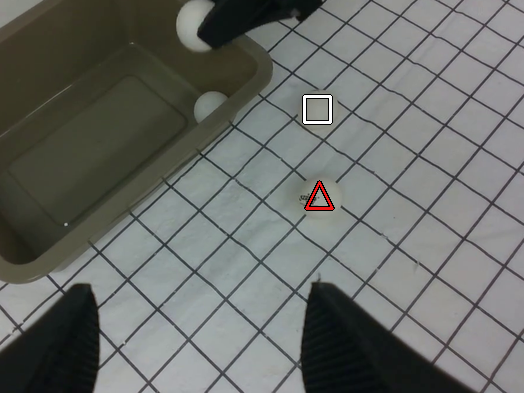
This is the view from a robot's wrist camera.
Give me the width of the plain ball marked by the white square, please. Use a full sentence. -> The width of the plain ball marked by the white square is 40 mm.
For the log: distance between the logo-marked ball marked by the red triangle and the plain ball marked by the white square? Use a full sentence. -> The logo-marked ball marked by the red triangle and the plain ball marked by the white square sit about 112 mm from each other.
